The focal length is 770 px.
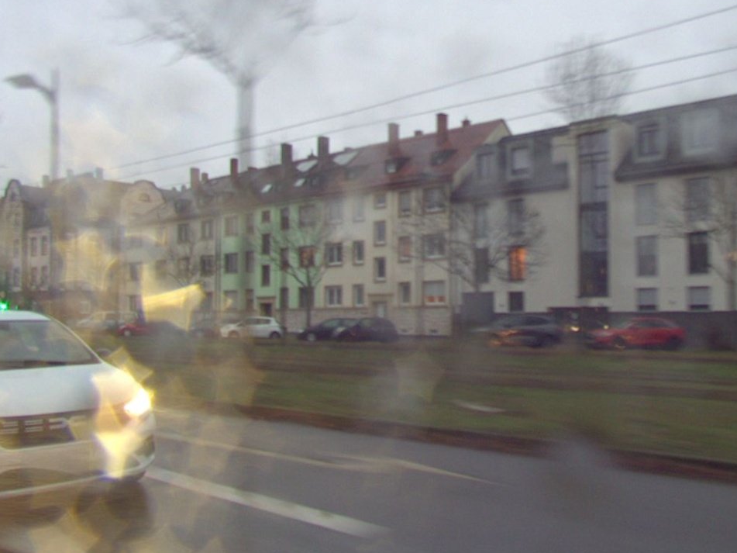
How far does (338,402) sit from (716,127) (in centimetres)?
3540

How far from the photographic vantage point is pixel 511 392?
38.4 feet

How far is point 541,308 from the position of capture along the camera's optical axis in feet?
150

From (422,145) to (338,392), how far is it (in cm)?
4823

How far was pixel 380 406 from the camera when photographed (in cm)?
1008

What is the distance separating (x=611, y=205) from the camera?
140ft

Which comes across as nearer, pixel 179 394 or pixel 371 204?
pixel 179 394

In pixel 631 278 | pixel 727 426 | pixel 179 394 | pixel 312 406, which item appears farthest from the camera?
pixel 631 278

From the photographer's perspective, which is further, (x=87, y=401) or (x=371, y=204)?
(x=371, y=204)

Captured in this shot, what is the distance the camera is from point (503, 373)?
655 inches

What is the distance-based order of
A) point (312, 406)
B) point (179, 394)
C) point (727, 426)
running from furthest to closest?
point (179, 394) → point (312, 406) → point (727, 426)

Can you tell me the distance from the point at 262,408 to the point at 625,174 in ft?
116

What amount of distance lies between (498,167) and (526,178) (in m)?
2.40

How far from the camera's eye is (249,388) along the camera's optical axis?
1272cm

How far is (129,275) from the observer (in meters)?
80.4

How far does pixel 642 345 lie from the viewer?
3077cm

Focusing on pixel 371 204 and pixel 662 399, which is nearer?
pixel 662 399

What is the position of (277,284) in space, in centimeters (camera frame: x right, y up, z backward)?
(-720, -62, -6362)

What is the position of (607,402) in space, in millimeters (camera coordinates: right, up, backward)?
(3108, -1597, -9753)

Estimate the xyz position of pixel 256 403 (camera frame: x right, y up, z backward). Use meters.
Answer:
(-1.54, -1.74, -11.03)

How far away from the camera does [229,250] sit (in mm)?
68398

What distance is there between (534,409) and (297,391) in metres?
4.23

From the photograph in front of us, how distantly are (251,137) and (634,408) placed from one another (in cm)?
759
